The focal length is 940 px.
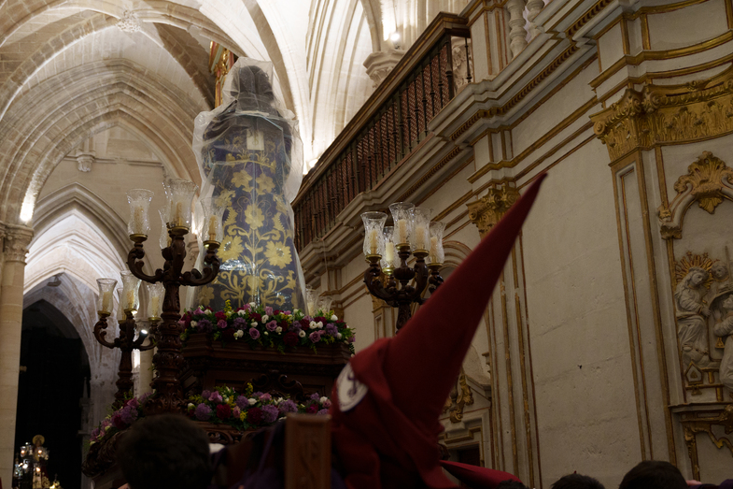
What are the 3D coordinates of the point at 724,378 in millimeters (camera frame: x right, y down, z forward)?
(2224, 835, 5988)

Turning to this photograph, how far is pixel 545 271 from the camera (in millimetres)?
7954

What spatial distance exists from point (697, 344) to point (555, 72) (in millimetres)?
2799

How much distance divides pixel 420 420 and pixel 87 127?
23.4m

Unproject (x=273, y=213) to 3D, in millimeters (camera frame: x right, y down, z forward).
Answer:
(-570, -188, 5695)

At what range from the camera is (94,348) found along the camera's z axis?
37546mm

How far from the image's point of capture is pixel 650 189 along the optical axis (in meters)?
6.65

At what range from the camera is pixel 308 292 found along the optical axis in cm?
576

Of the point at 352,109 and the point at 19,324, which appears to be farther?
the point at 19,324

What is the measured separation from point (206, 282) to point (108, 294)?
2987mm

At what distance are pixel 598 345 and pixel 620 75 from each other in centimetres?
197

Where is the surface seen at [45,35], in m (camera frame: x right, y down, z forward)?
(-7.18, -4.68, 20.64)

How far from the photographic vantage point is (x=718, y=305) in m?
6.18

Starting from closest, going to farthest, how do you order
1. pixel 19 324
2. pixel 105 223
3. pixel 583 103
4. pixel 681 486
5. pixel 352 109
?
pixel 681 486, pixel 583 103, pixel 352 109, pixel 19 324, pixel 105 223

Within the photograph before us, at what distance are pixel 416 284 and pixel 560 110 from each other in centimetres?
328

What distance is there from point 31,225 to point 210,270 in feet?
63.4

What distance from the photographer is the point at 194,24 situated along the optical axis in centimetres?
1992

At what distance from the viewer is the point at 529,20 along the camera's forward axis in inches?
329

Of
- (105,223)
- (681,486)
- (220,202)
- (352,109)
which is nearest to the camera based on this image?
(681,486)

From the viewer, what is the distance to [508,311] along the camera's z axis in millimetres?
8380

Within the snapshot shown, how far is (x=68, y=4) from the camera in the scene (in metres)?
19.6

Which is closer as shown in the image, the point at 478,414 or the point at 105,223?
the point at 478,414

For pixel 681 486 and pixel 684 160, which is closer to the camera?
pixel 681 486
